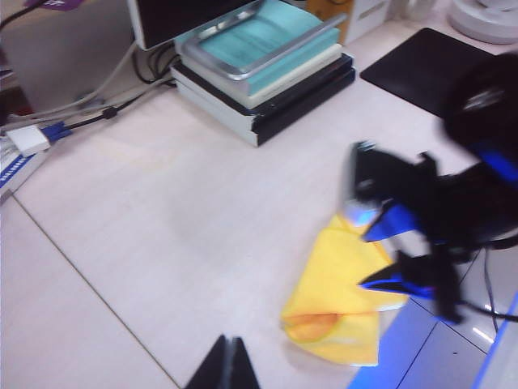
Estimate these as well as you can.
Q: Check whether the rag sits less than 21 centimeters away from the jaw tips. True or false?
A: false
